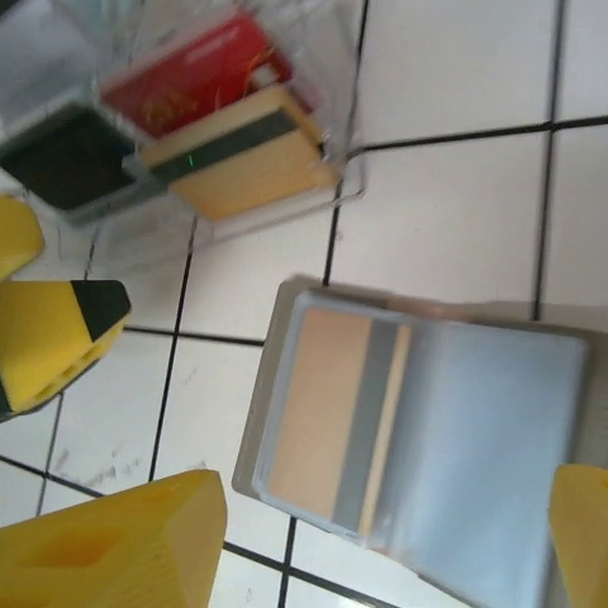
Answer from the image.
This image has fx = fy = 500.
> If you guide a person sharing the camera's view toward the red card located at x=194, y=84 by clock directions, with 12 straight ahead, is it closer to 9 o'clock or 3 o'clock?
9 o'clock
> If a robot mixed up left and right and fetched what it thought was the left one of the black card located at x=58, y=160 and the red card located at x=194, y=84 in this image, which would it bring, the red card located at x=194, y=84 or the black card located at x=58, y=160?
the red card
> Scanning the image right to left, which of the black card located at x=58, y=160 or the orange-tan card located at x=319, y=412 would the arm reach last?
the black card
